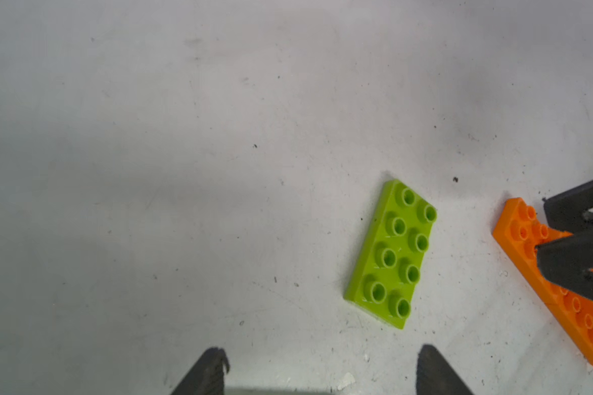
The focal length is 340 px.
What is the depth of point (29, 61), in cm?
12.1
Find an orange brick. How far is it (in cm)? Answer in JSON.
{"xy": [521, 232], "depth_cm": 21.7}
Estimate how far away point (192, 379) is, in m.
0.079
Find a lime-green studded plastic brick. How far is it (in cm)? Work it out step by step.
Position in the image: (379, 290)
Edges: (373, 314), (416, 193)
Size in the image = sqrt((416 - 373)^2 + (314 - 193)^2) = 128 px
Actual size: about 6.0 cm
Depth = focal length * actual size / size in the image = 340 * 6.0 / 128 = 15.9 cm
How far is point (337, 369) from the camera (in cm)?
15.4
